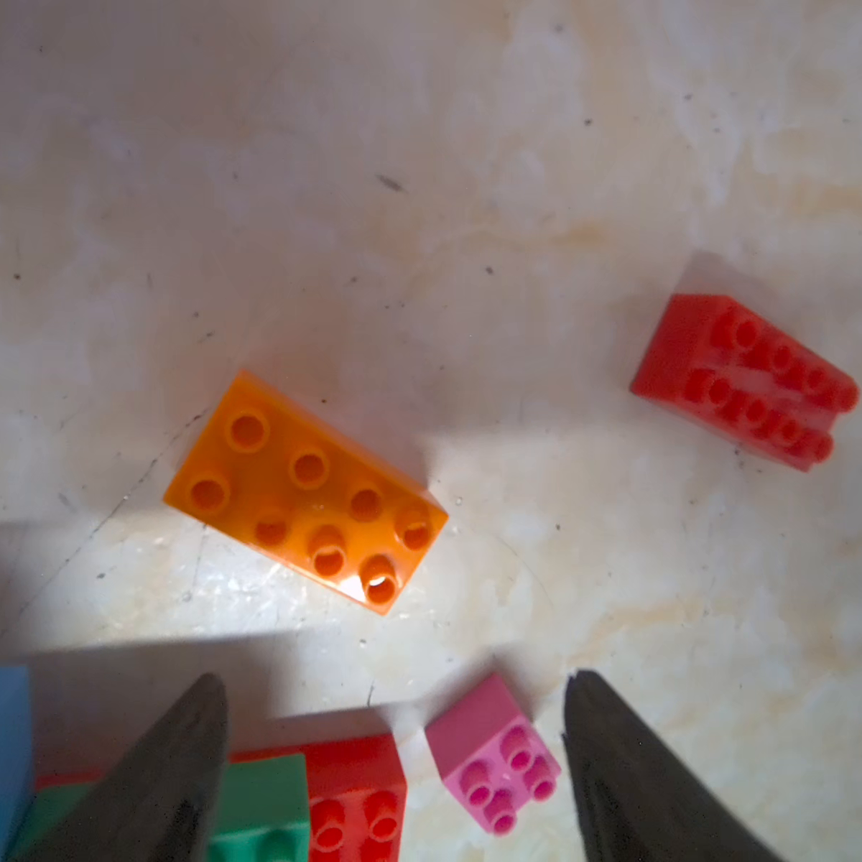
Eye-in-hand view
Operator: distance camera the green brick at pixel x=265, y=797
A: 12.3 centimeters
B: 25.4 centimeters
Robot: A: 12.3 centimeters
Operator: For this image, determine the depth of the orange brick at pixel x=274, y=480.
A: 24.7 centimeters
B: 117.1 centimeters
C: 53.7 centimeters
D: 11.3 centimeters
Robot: D: 11.3 centimeters
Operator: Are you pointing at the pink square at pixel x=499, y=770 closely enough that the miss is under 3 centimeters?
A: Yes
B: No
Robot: B: No
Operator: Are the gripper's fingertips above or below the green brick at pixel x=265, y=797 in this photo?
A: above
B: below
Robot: A: above
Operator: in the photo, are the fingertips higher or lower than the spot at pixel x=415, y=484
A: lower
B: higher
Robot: A: lower
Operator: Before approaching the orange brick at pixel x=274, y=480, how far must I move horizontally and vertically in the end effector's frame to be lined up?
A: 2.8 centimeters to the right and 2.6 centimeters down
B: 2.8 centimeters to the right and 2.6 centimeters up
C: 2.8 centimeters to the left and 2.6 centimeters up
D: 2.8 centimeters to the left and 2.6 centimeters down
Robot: C: 2.8 centimeters to the left and 2.6 centimeters up
